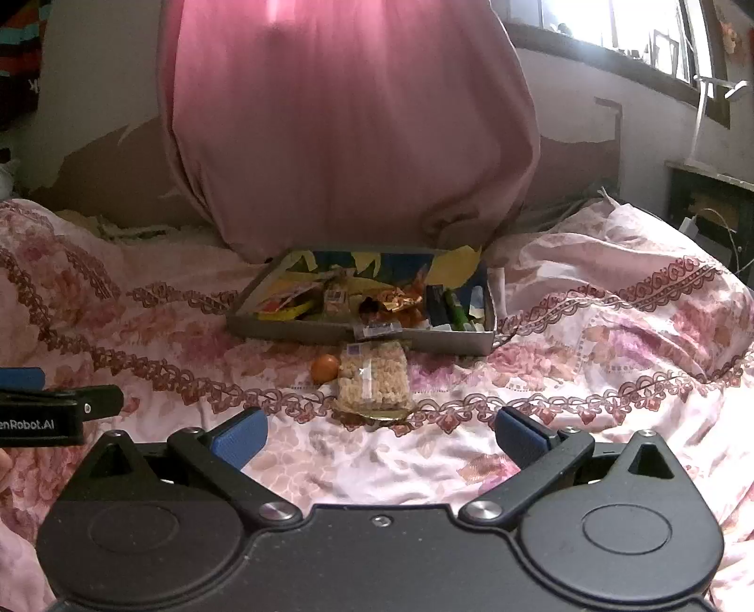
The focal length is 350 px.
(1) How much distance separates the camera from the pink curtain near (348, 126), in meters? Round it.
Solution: The pink curtain near (348, 126) sits about 0.66m away.
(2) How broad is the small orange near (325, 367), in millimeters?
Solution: Around 33mm, I'd say.
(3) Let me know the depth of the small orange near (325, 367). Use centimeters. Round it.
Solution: The small orange near (325, 367) sits about 39cm away.
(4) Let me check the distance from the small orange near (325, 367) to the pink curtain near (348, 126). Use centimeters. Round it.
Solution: Somewhere around 54cm.
